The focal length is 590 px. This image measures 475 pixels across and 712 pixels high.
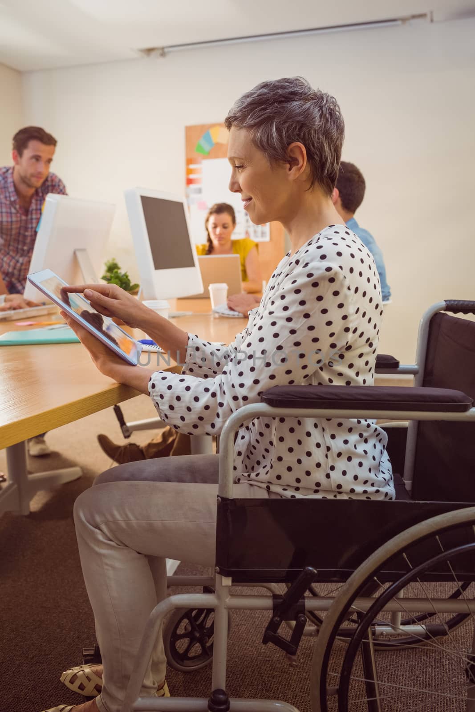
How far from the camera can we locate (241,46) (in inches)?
193

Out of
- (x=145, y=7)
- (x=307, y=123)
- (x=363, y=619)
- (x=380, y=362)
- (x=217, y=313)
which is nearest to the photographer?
(x=363, y=619)

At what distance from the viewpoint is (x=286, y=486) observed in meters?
0.97

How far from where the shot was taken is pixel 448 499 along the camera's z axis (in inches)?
44.1

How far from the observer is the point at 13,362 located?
131cm

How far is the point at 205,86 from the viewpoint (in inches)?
199

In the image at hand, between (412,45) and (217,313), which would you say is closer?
(217,313)

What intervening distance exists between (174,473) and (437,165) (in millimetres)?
4139

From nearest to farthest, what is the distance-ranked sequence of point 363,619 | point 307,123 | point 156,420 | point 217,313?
point 363,619 < point 307,123 < point 217,313 < point 156,420

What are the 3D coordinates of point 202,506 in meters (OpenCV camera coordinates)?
(-0.06, 0.24, 0.96)

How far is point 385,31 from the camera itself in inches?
180

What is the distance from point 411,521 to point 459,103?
4447mm

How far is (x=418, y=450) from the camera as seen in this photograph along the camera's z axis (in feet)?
4.19

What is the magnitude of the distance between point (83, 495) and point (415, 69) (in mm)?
4563

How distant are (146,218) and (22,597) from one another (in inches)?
52.7

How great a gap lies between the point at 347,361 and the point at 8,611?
1.29 meters

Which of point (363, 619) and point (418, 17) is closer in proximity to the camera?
point (363, 619)

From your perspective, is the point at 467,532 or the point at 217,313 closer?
the point at 467,532

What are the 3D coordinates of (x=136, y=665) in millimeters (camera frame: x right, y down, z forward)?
(-159, 486, 930)

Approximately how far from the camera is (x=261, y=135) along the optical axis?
102 cm

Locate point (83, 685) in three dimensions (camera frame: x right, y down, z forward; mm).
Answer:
(-316, 677, 1221)

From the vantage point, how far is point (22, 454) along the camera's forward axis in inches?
91.1

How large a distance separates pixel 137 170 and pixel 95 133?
1.77ft
